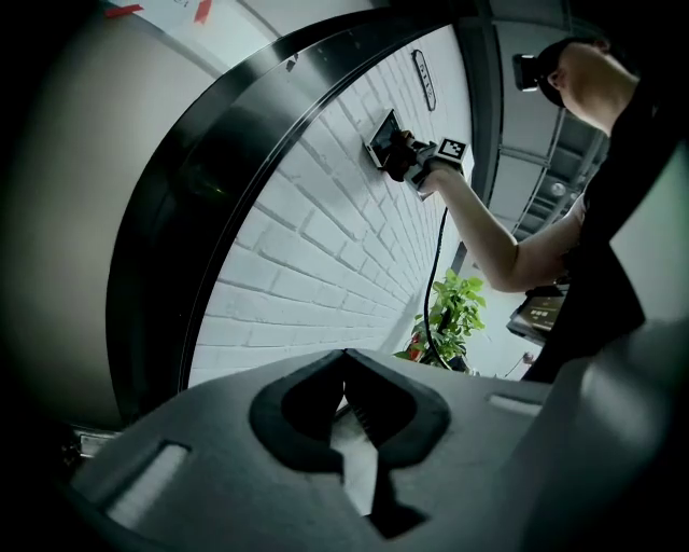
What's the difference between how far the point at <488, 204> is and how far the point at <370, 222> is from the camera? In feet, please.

Around 5.5 feet.

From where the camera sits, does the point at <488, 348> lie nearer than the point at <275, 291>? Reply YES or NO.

NO.

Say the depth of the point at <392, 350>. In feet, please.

Around 4.8 feet.

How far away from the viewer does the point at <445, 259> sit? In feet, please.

Around 6.3 feet.

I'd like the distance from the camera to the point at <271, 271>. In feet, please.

Around 0.9 feet.

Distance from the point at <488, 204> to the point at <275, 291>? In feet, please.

Around 11.0 feet.

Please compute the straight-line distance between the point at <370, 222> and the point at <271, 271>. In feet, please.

Around 1.0 feet.

